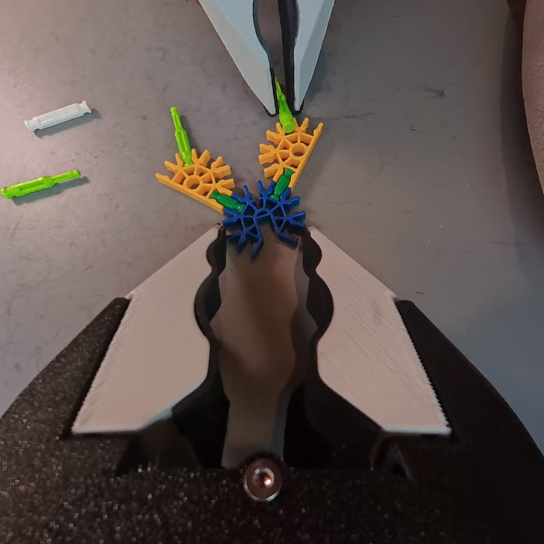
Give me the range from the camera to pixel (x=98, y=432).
63 mm
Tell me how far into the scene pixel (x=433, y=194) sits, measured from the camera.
158 mm
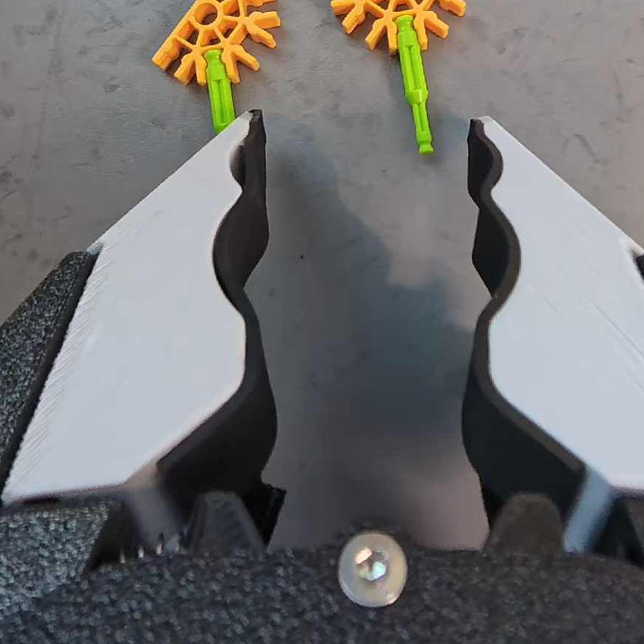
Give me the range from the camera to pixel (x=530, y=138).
145 mm
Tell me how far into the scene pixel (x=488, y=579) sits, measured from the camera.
56 mm
